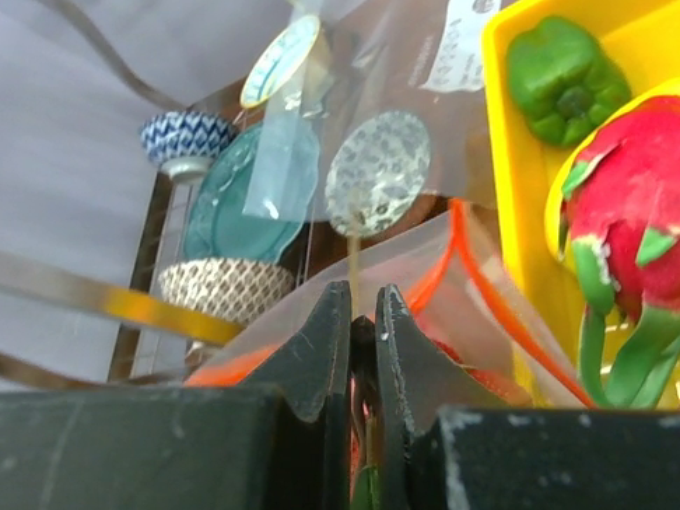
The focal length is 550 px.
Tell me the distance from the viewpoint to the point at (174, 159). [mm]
622 mm
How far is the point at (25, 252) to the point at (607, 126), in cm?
59.2 cm
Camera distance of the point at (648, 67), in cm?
36.9 cm
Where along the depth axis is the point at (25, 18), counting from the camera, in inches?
26.3 in
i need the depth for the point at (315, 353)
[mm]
98 mm
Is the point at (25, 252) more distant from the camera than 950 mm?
no
